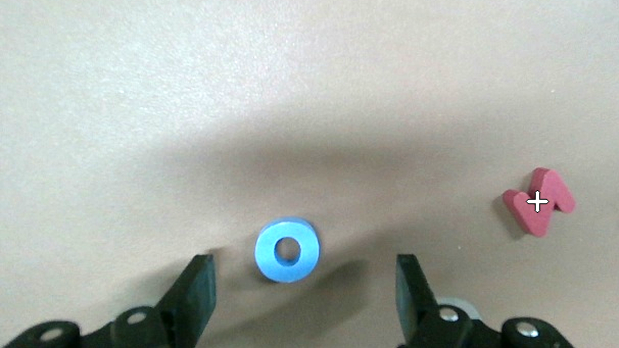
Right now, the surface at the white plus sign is 10 cm from the gripper tips.
